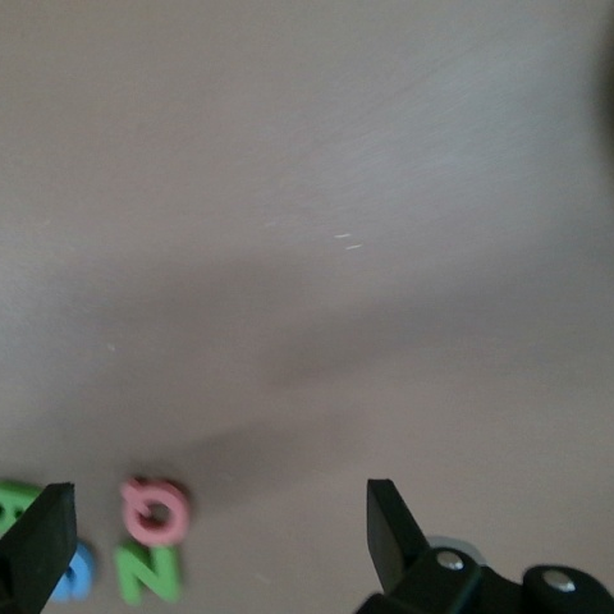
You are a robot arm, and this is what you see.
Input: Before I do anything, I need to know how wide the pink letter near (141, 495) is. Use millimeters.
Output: Close to 35 mm.
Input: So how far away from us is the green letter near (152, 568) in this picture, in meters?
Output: Maybe 0.260 m.
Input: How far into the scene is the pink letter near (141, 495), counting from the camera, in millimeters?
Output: 255 mm, roughly.
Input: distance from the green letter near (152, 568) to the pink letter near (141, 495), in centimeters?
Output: It comes to 4.1 cm.
